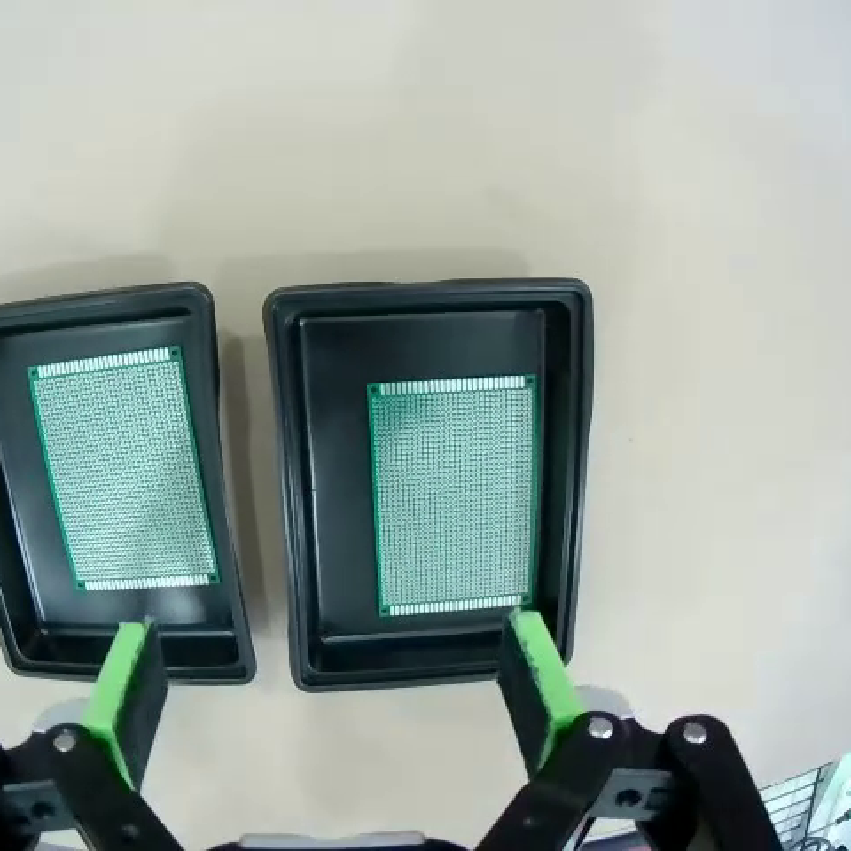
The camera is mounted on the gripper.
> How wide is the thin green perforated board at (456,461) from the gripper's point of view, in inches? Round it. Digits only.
3
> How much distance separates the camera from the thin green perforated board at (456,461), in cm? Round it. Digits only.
30
